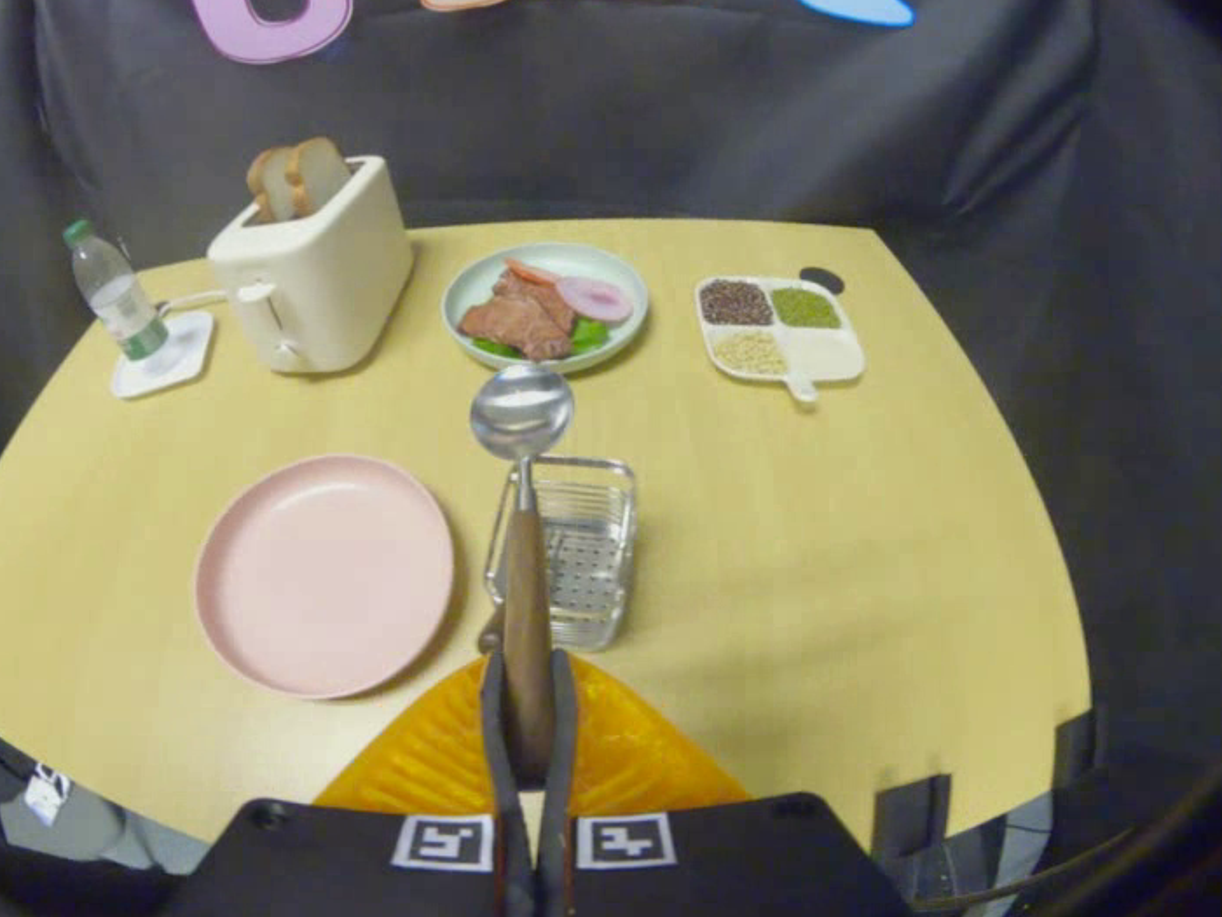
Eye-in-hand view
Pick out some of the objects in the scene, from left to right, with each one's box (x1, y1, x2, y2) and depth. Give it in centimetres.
1. plastic water bottle: [63, 220, 168, 360]; 45.5 cm
2. white coaster: [110, 311, 215, 400]; 58.5 cm
3. pink plate: [194, 454, 454, 699]; 39.7 cm
4. white toaster: [208, 155, 414, 374]; 46.0 cm
5. light green plate: [442, 243, 649, 374]; 59.7 cm
6. cooked meat: [459, 293, 571, 362]; 51.2 cm
7. metal wire basket: [484, 456, 637, 650]; 37.6 cm
8. white divided tray: [693, 276, 864, 403]; 49.3 cm

